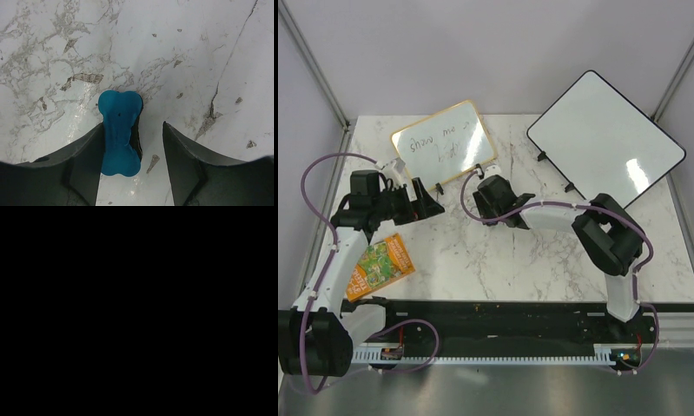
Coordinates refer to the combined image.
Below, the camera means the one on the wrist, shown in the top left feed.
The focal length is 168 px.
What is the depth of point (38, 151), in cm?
16.1
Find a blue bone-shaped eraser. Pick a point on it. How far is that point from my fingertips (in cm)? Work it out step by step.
Where the fingertips would meet: at (134, 126), depth ≈ 14.9 cm
Blue bone-shaped eraser: at (120, 133), depth ≈ 13.9 cm
Forward = object depth - fingertip depth = 13.9 - 14.9 = -1.0 cm
Right of the fingertips ≈ -1.1 cm
Down from the fingertips ≈ 0.4 cm
Straight-line distance = √(forward² + right² + down²) = √((-1.0)² + (-1.1)² + 0.4²) = 1.5 cm
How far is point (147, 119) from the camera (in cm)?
15.9
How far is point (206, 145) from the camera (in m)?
0.161
